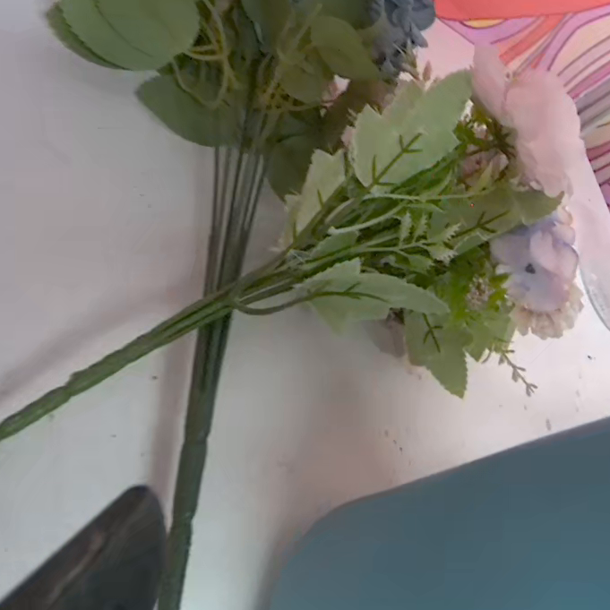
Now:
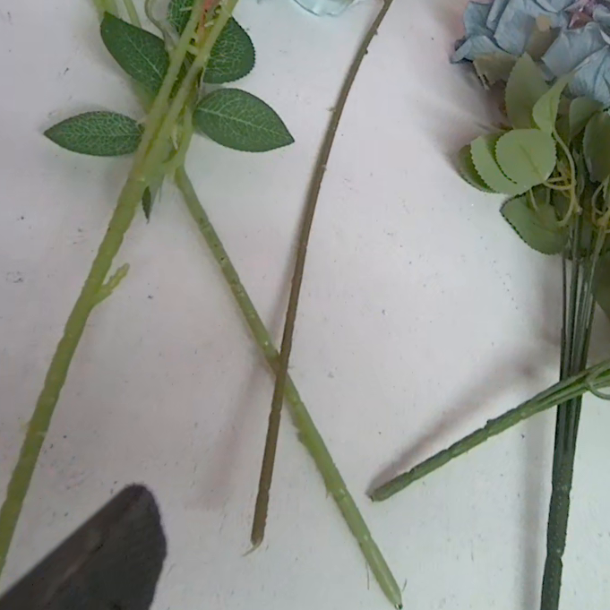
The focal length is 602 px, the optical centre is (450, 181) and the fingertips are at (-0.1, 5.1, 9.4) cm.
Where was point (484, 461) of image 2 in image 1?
[80, 424]
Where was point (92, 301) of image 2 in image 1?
out of view
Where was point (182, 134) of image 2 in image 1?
out of view
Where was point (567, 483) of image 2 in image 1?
[205, 427]
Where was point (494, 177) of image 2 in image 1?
[109, 44]
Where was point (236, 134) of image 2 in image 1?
out of view
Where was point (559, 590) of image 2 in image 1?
[186, 563]
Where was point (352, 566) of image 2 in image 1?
out of view
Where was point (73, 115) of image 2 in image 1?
out of view
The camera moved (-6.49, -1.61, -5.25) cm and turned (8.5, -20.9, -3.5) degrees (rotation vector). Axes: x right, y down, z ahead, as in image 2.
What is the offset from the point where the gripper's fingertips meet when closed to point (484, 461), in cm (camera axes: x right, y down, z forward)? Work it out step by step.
In image 1: (80, 424)
Lens distortion: small
Corrected for the turn = (80, 424) rotated by (-8.5, 20.9, 3.5) degrees = (308, 476)
Shift in x = 308 - 484 = -176 px
Pixels from centre = 308 - 450 = -142 px
Depth = (focal length * move right - pixels from centre * move ahead) / shift = (602 * (-6.49) - (-142) * (-5.25)) / (-176) = (-3906.98 - 745.5) / (-176) = -4652.48 / (-176) = 26.4 cm
Right of the camera ~ 1.5 cm
Down from the camera ~ 11.5 cm
From the fingertips = (right, down, depth) - fingertips = (1.5, 11.5, 26.4) - (-0.1, 5.1, 9.4) = (1.6, 6.4, 17.0) cm
Is that point where the fingertips would close? no
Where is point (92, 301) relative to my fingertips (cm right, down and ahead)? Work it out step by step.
In image 1: out of view, so can't triangulate
Depth by eye ~ 19.1 cm
Right of the camera ~ -11.4 cm
Down from the camera ~ 3.6 cm
From the fingertips = (right, down, depth) - fingertips = (-11.4, 3.6, 19.1) - (-0.1, 5.1, 9.4) = (-11.3, -1.5, 9.7) cm
Is that point where the fingertips would close? no
